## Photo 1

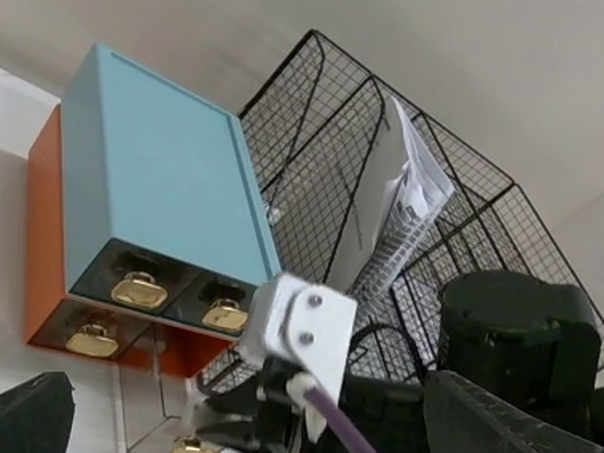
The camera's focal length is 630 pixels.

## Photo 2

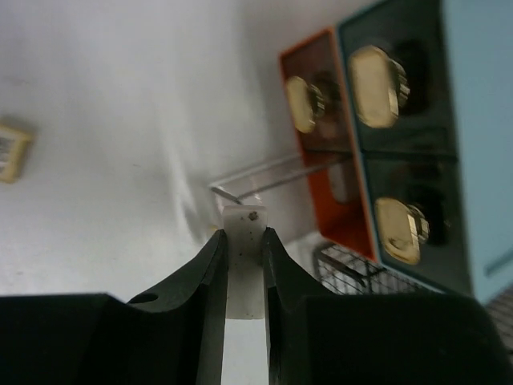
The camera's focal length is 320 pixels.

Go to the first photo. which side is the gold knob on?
left
